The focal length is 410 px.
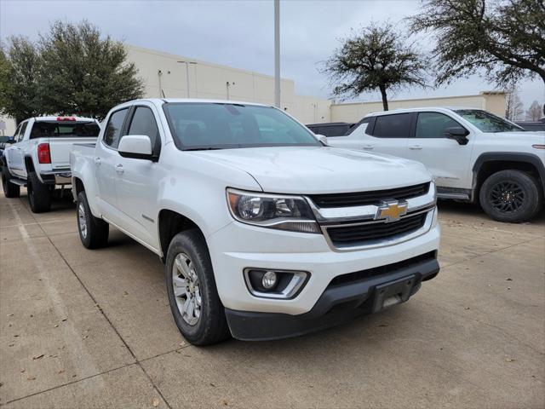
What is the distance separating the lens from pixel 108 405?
2324 millimetres

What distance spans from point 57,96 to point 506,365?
23.1 metres

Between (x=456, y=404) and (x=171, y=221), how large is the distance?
2246mm

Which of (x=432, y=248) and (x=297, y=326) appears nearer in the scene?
(x=297, y=326)

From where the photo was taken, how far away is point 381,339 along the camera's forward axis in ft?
9.88

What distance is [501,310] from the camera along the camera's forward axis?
3.51 m

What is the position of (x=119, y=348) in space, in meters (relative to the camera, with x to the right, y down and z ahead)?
(-1.09, 1.03, 2.92)

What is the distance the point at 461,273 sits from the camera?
14.4 feet

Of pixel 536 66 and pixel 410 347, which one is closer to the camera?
pixel 410 347

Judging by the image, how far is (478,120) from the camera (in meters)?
7.27

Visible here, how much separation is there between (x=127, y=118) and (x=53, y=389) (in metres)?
2.76

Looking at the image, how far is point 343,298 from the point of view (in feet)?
7.55

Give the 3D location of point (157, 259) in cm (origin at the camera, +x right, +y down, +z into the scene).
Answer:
(-143, 68, 505)

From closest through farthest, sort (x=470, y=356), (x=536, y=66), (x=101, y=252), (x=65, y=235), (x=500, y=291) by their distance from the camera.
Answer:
(x=470, y=356) → (x=500, y=291) → (x=101, y=252) → (x=65, y=235) → (x=536, y=66)

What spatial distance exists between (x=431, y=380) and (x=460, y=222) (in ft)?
16.3

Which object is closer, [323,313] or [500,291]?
[323,313]

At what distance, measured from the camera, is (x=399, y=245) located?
2.60 meters

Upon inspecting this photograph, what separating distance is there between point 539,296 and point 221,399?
312 centimetres

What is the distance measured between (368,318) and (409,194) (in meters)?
1.15

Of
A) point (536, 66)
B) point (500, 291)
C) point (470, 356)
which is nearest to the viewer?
point (470, 356)

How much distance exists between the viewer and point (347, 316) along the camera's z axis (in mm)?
2492

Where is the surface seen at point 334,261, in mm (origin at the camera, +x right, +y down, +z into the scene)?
(347, 318, 2297)

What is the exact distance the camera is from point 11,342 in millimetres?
3029
